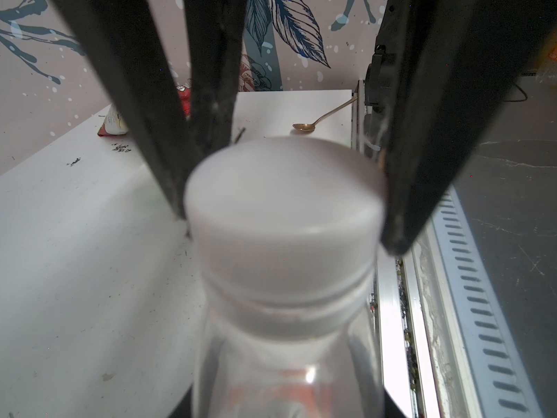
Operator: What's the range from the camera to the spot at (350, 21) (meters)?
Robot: 0.541 m
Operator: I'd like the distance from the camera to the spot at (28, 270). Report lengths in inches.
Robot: 12.9 in
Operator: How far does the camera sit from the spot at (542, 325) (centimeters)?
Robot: 20.5 cm
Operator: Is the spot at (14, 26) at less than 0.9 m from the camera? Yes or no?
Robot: Yes
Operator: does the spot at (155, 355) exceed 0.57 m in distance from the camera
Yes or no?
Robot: No
